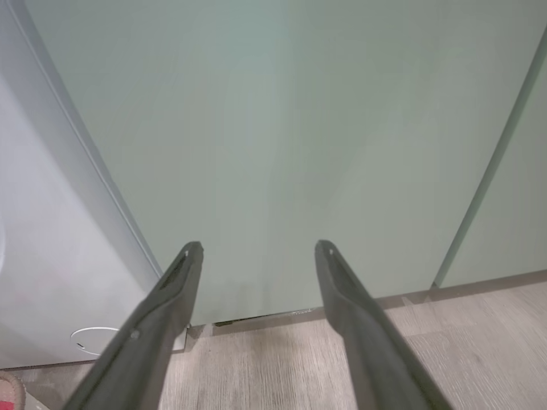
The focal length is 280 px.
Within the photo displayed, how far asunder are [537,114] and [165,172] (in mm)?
400

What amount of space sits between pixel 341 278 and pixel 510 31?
1.005 feet

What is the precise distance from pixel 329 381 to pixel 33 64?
56.9 cm

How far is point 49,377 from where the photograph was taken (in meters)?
0.488

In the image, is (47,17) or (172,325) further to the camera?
(47,17)

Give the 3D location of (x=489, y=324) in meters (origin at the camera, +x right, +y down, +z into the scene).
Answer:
(0.416, 0.229, 0.526)

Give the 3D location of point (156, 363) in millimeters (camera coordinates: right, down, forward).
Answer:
(-28, 38, 62)

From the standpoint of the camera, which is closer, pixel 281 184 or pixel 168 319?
pixel 168 319

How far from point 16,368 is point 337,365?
642mm

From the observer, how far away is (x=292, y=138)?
28.3 centimetres

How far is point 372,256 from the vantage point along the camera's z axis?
41.6 cm

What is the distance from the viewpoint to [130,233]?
334 millimetres

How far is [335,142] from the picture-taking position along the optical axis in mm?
294

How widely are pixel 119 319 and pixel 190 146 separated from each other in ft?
1.024

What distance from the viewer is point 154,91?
0.238 meters

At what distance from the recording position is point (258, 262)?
386 mm

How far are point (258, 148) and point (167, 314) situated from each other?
22.8 centimetres

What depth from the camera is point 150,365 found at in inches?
2.34

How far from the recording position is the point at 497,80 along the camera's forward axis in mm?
281

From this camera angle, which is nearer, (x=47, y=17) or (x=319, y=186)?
(x=47, y=17)

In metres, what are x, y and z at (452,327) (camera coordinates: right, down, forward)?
(0.345, 0.235, 0.527)

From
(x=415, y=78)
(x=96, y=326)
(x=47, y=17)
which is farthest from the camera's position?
(x=96, y=326)

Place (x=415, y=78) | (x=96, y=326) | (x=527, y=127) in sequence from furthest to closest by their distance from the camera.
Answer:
(x=96, y=326) → (x=527, y=127) → (x=415, y=78)
